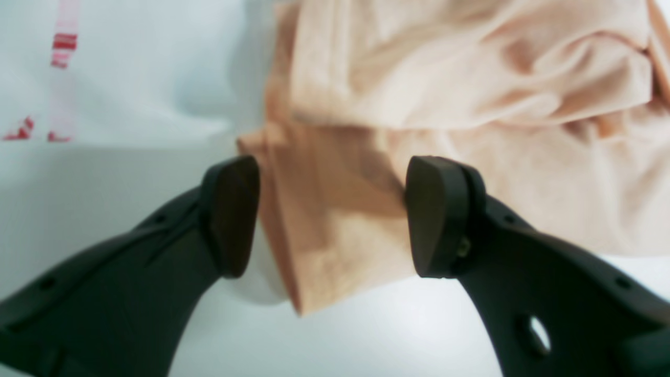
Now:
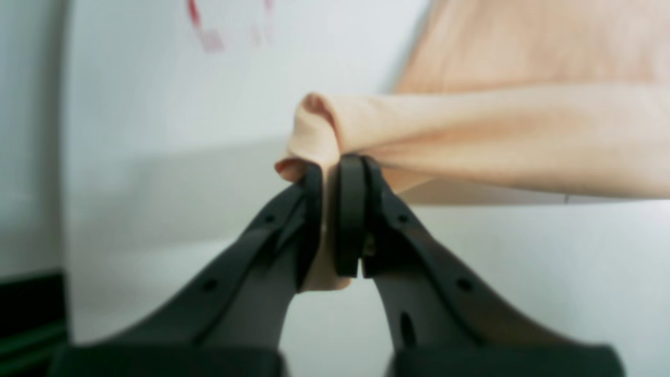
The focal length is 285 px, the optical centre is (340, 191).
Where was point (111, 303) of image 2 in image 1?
out of view
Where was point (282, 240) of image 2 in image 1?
on the gripper
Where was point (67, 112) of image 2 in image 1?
out of view
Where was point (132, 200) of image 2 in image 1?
out of view
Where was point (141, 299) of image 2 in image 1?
out of view
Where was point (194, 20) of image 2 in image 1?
out of view
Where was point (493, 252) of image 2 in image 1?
out of view
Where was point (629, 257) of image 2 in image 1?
out of view
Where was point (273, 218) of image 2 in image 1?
on the gripper
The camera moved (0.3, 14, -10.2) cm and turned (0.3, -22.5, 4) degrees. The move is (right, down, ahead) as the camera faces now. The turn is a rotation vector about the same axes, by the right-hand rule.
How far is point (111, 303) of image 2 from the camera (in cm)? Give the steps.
In image 1: out of view, so can't triangulate
Depth by eye ≈ 25.6 cm
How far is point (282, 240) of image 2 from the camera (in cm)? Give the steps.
In image 1: it moves with the camera, so can't triangulate
Depth by eye ≈ 8.0 cm
